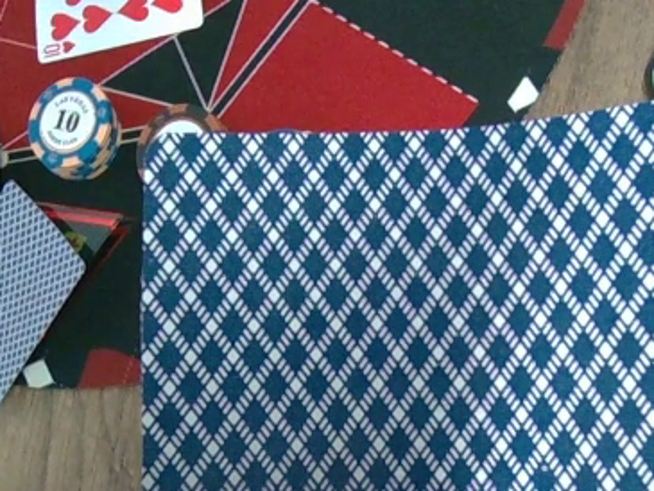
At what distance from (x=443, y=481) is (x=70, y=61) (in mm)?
332

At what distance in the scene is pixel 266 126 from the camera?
30.8cm

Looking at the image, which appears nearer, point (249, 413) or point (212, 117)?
point (249, 413)

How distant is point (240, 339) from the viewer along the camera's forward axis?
0.07m

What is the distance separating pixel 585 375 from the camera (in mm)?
59

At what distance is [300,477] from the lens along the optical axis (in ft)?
0.22

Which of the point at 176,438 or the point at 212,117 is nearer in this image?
the point at 176,438

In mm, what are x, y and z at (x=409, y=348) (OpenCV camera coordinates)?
(8, 10, 65)

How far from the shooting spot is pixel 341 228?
6.8 centimetres

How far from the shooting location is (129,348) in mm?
310

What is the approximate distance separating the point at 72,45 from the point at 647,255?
0.34 m

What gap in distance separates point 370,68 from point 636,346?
252 millimetres

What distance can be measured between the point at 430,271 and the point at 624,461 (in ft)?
0.08

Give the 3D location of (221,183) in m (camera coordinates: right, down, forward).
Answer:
(-0.010, -0.006, 0.071)

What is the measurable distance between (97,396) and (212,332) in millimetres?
265

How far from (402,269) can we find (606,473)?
0.03 metres

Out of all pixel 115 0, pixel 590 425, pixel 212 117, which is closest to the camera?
pixel 590 425

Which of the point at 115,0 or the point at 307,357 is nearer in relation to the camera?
the point at 307,357

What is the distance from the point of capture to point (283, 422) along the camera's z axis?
6.7 cm

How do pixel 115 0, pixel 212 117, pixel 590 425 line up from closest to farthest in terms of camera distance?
pixel 590 425
pixel 212 117
pixel 115 0

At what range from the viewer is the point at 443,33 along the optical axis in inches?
11.35

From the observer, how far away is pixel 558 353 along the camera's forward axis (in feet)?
0.20

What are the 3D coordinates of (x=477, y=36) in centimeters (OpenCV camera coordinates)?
(6.0, -8.3, 28.3)
